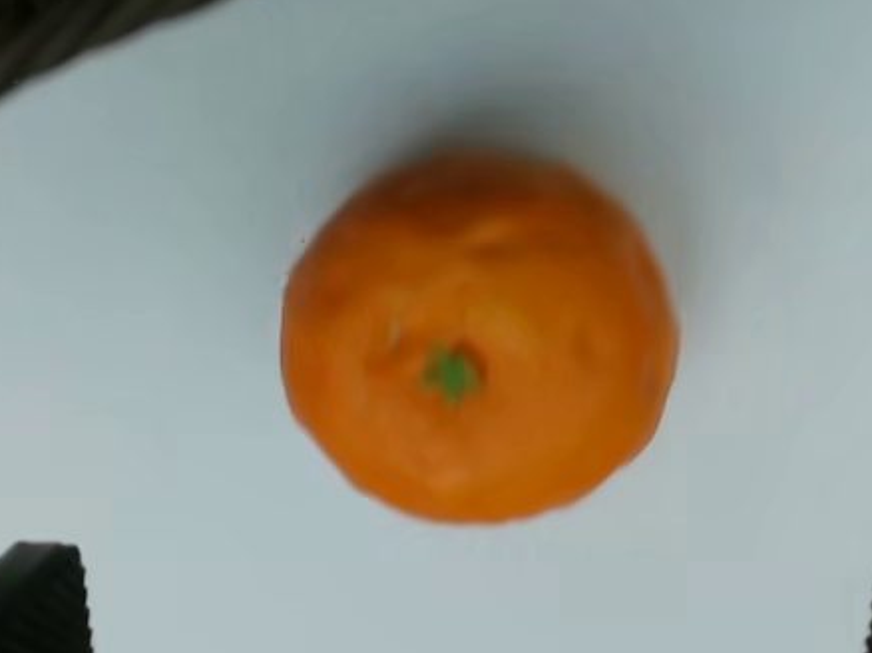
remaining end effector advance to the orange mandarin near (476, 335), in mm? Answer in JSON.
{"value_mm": 81}
